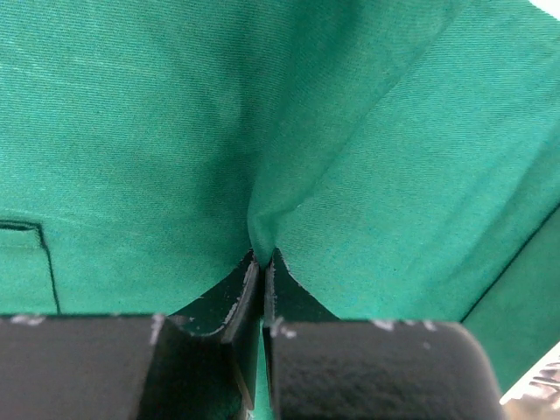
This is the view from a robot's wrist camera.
The distance from the camera to the spot at pixel (129, 26) comes out to 10.0 cm.
The distance from the camera to the spot at pixel (509, 201) comes out to 16.4 cm.
The distance from the camera to the spot at pixel (481, 89) comes out to 12.6 cm.
The distance between the lens and the spot at pixel (351, 27) is 10.3 cm.
The range from the camera to the spot at pixel (17, 143) is 11.1 cm.
